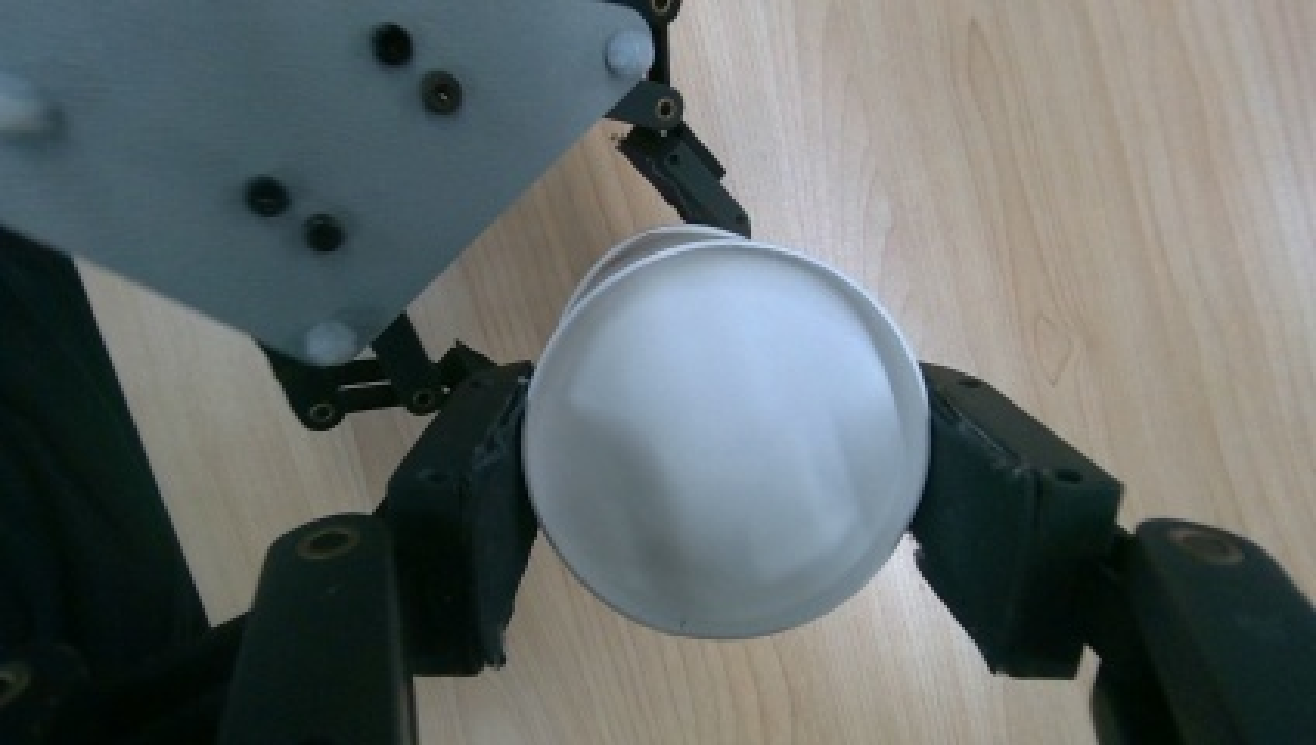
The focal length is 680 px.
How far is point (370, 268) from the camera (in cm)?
8.2
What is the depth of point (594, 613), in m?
0.294
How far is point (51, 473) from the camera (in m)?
0.333
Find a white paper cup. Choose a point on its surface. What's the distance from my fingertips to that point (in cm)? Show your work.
Where the fingertips would meet: pixel (709, 423), depth ≈ 11.2 cm
White paper cup: pixel (724, 442), depth ≈ 8.8 cm
Ahead = object depth − fingertip depth = 8.8 − 11.2 = -2.4 cm
Right of the fingertips ≈ 0.0 cm
Down from the fingertips ≈ 0.1 cm
Distance = √(ahead² + right² + down²) = √((-2.4)² + 0.0² + 0.1²) = 2.4 cm
